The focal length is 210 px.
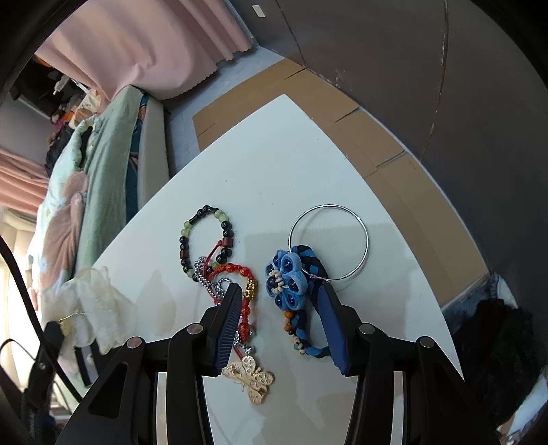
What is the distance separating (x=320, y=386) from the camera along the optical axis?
0.114 m

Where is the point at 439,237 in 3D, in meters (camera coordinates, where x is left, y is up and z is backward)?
(-0.445, -0.005, -0.456)

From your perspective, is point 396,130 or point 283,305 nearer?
point 283,305

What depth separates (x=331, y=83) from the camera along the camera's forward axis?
2.370 feet

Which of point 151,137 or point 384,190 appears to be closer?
point 384,190

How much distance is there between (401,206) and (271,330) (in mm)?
544

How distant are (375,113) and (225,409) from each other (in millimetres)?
836

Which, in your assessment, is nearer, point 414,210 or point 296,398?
point 296,398

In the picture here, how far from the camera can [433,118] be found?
34.5 centimetres

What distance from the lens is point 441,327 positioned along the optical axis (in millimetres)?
91

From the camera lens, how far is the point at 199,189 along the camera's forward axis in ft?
0.658

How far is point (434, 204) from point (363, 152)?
27.8cm

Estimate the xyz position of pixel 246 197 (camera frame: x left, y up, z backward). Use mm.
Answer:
(26, 32, -173)

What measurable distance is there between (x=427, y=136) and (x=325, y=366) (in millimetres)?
588

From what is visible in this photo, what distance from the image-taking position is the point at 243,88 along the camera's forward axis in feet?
3.141

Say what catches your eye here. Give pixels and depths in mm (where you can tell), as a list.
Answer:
- silver hoop [329, 240]
- blue flower braided bracelet [288, 281]
- red cord bracelet [243, 271]
- silver chain [200, 268]
- gold butterfly pendant [250, 377]: 132 mm

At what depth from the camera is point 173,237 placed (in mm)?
200

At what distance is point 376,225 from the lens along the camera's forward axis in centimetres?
12.5
